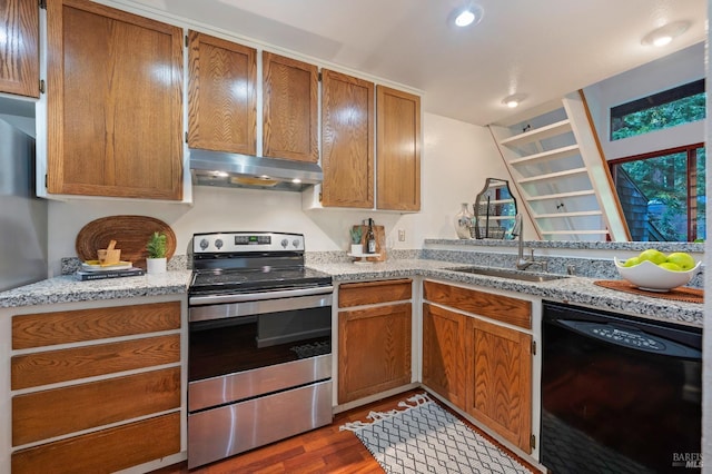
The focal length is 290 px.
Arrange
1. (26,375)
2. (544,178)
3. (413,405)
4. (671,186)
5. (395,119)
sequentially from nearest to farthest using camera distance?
(26,375)
(413,405)
(395,119)
(544,178)
(671,186)

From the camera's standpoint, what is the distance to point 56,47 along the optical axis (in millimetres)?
1420

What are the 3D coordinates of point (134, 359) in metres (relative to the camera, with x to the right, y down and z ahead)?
(-1.02, 0.57, 1.34)

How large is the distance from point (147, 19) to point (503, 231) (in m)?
3.06

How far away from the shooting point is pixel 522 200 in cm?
337

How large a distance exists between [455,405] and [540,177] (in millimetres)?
2319

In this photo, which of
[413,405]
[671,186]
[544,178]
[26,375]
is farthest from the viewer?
[671,186]

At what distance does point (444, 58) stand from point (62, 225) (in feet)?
8.54

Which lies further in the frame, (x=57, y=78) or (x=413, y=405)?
(x=413, y=405)

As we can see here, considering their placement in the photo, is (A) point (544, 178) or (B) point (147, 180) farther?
(A) point (544, 178)

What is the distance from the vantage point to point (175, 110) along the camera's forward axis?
5.47 ft

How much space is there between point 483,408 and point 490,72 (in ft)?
7.54

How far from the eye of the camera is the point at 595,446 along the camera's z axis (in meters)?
1.23

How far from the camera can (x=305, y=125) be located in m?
2.03

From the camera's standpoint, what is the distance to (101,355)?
1.28 meters

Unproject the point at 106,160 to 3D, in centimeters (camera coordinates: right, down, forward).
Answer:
(-131, -40, 153)

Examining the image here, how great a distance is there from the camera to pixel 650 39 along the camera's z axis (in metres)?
1.77

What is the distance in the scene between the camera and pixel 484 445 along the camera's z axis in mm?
1621

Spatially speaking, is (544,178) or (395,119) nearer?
(395,119)

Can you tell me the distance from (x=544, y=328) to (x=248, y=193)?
2014 mm

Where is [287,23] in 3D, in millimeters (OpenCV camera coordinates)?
(-397, -1237, 1694)

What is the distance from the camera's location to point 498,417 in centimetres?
160

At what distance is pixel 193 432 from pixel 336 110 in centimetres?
213
